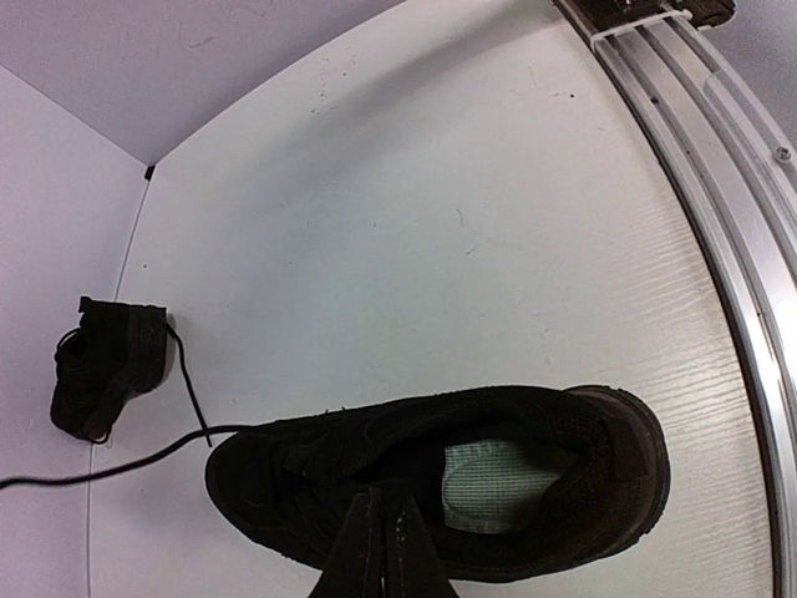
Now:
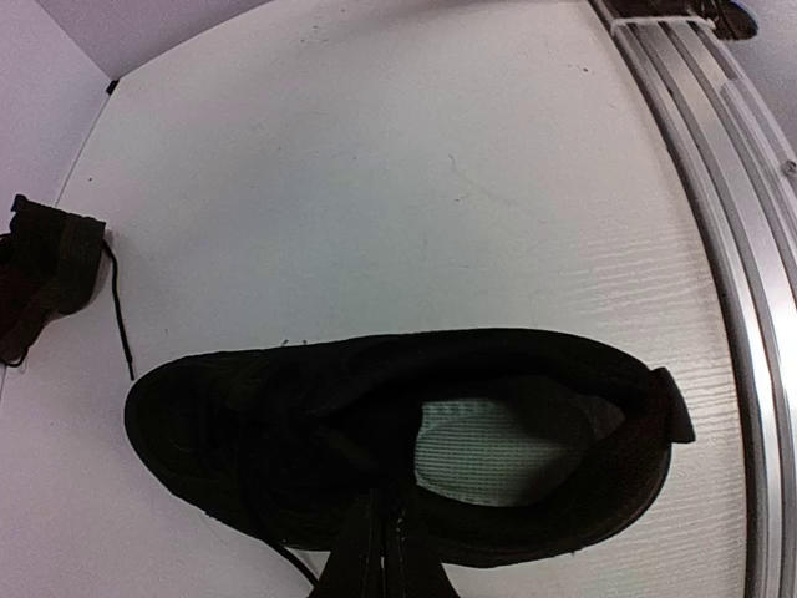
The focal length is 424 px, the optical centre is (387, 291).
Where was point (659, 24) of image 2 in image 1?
[636, 29]
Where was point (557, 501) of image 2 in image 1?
[534, 528]
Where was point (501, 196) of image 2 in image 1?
[507, 242]
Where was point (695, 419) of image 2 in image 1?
[706, 428]
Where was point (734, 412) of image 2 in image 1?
[746, 416]
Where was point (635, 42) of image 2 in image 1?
[615, 55]
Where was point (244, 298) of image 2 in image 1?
[297, 365]
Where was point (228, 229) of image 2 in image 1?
[275, 304]
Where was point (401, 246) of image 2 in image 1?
[424, 303]
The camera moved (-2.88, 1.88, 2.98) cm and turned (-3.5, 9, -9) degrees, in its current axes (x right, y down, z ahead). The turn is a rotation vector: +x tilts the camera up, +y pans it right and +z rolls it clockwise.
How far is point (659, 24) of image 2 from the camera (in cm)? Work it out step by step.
Match in image 1: (636, 29)
Lens distortion: too large to triangulate
Estimated depth ≈ 25.6 cm
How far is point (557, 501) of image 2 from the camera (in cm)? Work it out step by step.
Match in image 1: (534, 528)
Lens distortion: too large to triangulate
Estimated depth ≈ 9.8 cm
